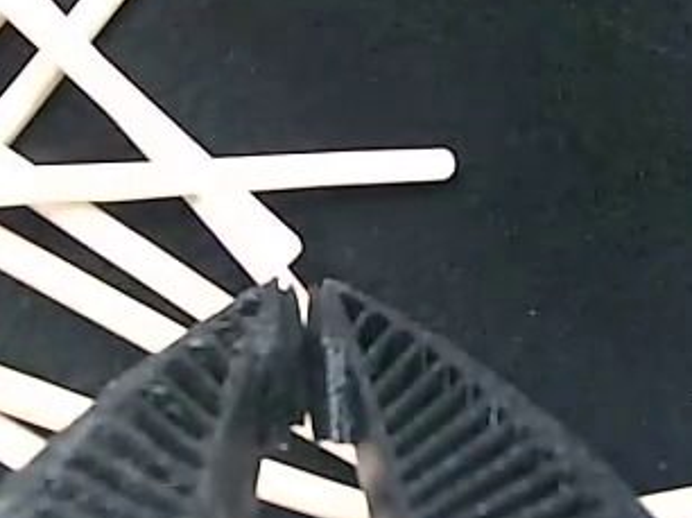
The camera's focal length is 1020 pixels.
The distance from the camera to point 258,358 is 12 centimetres.
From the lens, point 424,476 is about 10 centimetres away.
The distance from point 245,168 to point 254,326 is 5 centimetres.
